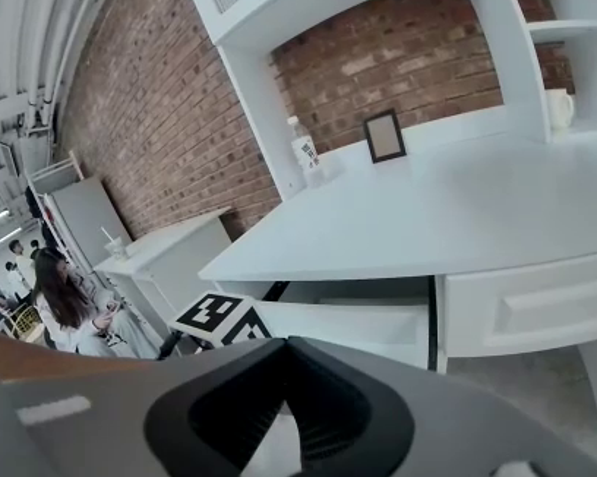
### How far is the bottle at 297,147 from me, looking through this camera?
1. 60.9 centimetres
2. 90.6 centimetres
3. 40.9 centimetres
1

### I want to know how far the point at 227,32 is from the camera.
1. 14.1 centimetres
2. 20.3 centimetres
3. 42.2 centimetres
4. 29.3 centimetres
3

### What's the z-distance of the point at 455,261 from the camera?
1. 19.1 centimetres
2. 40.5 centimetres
1

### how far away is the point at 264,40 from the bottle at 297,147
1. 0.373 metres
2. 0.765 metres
1

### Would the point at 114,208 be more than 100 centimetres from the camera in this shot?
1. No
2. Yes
2

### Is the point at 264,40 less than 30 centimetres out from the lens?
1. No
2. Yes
1

